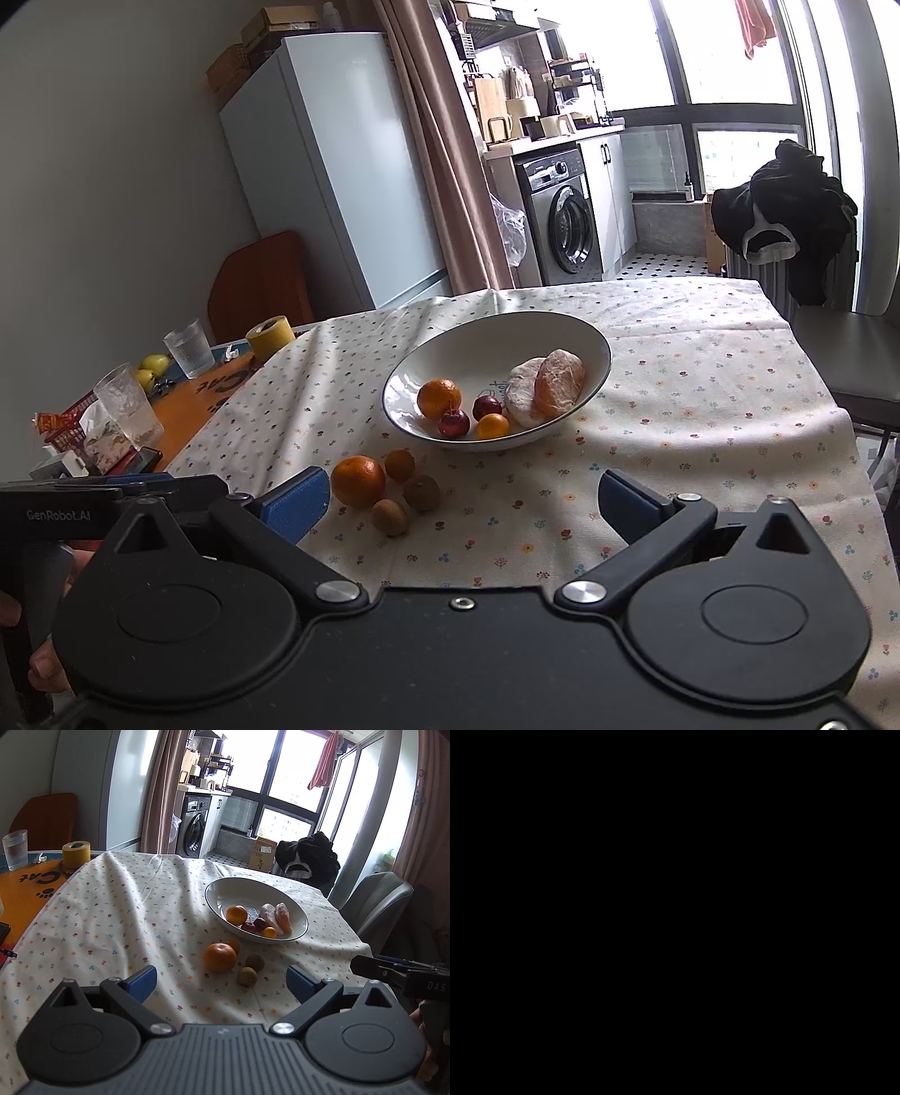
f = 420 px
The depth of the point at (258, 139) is 108 centimetres.
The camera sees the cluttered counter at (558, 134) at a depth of 180 centimetres.
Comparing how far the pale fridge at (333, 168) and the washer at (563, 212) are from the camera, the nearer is the pale fridge.
